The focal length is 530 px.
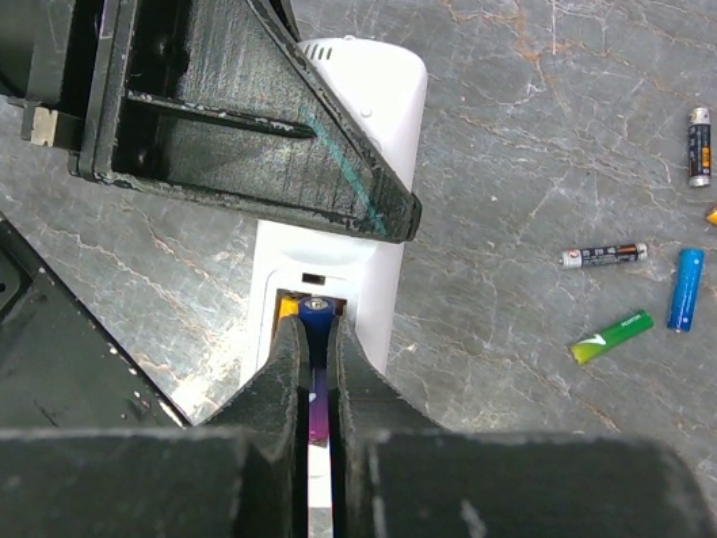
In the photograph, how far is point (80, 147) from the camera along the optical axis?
0.133 meters

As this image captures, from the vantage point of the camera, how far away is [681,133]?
0.298 metres

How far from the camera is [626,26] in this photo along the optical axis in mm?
309

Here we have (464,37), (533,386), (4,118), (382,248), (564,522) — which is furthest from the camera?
(4,118)

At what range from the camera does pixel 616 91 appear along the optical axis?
30.5cm

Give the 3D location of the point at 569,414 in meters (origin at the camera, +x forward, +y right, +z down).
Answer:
(0.288, 0.112, 0.077)

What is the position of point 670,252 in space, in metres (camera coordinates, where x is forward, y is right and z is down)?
(0.291, 0.166, -0.009)

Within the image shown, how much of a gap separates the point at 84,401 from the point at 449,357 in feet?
0.737

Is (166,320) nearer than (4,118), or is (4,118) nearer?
(166,320)

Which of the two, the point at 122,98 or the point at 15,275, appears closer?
the point at 122,98

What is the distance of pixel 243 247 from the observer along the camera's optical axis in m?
0.321

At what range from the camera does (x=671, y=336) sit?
28.6 centimetres

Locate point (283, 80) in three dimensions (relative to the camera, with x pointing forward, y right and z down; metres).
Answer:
(0.139, -0.020, -0.050)

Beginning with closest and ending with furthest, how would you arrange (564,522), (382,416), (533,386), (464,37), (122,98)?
(564,522) < (382,416) < (122,98) < (533,386) < (464,37)

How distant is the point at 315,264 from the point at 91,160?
6.5 centimetres

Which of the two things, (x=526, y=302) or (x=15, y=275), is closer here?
(x=526, y=302)

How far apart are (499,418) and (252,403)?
0.759 feet

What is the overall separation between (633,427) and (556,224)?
0.114 meters

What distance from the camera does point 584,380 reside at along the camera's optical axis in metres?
0.289

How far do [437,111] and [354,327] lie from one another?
20.3 cm

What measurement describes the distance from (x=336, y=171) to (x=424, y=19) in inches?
8.99

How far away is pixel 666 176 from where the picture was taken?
0.296 meters

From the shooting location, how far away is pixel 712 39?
302 millimetres
